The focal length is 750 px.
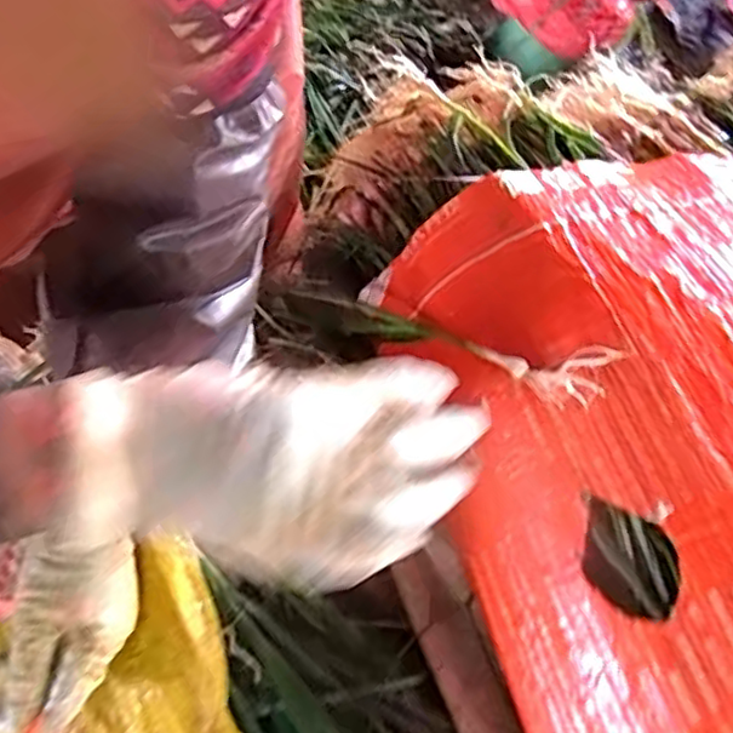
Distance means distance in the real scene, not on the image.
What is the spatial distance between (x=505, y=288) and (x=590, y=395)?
0.319 feet

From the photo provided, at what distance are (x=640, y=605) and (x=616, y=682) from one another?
0.137 ft

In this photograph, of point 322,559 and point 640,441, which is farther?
point 640,441

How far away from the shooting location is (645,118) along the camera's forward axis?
0.649 metres

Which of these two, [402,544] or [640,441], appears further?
[640,441]

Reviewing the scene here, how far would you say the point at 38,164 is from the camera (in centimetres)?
37.0

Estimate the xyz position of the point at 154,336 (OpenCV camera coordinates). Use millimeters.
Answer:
(-106, -16, 373)

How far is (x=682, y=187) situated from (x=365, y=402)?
0.359 m

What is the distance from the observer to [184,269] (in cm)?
35.2

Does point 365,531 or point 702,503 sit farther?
point 702,503

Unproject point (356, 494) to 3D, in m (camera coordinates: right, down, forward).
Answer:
(-0.004, 0.050, 0.310)

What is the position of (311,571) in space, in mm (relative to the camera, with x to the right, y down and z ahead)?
(-22, 81, 314)

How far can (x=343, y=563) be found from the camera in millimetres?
313

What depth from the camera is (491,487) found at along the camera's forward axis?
49.2cm

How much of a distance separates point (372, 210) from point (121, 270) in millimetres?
367

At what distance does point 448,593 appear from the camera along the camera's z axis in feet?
1.842

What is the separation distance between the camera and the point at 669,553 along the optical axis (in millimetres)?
428

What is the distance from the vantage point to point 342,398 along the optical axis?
316 mm

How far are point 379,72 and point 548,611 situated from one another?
104.9 centimetres

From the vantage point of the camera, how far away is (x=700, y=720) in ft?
1.319

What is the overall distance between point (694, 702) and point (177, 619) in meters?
0.277

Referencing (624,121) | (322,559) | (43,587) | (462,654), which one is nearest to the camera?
(322,559)

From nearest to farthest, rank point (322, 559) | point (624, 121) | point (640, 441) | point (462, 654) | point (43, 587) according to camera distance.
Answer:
1. point (322, 559)
2. point (43, 587)
3. point (640, 441)
4. point (462, 654)
5. point (624, 121)
